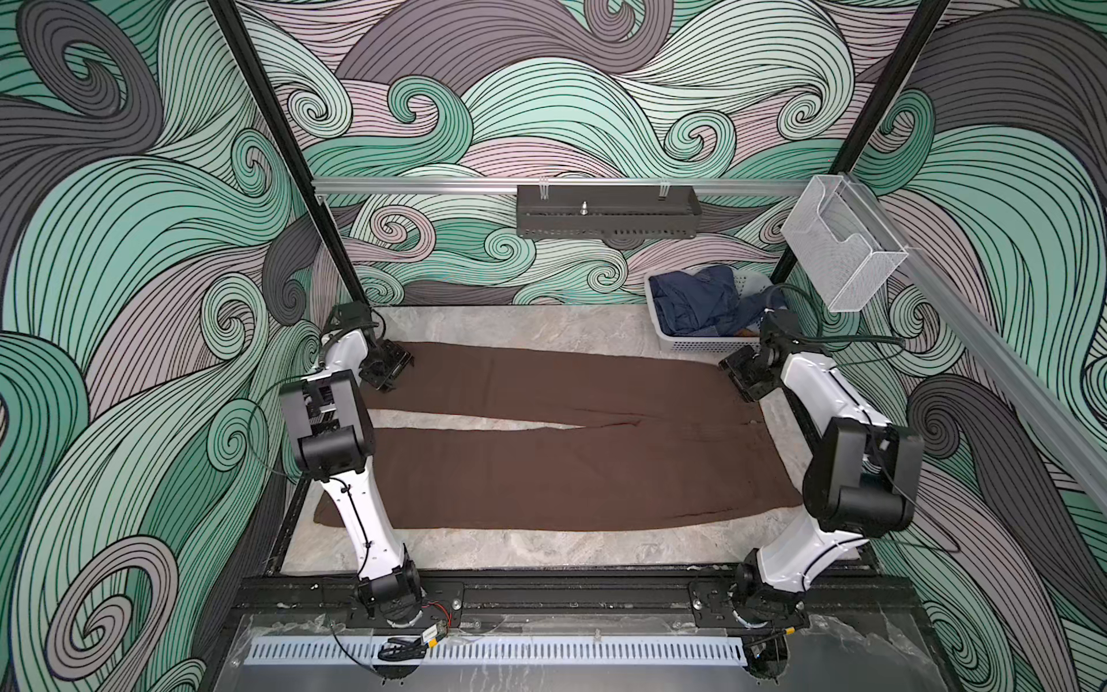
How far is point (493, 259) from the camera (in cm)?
118.1
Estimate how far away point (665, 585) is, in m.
0.782
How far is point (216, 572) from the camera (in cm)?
71.8
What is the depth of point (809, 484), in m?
0.527
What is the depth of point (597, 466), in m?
0.923
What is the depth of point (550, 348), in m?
1.156
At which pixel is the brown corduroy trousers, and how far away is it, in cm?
(681, 455), 92.8 cm
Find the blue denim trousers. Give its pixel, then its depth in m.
(704, 301), 1.148 m
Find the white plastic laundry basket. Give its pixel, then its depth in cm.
(745, 281), 120.9 cm
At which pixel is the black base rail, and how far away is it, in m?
(757, 593), 0.650 m
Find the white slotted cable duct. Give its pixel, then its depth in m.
(331, 649), 0.705 m
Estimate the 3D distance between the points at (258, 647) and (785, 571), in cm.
85.6
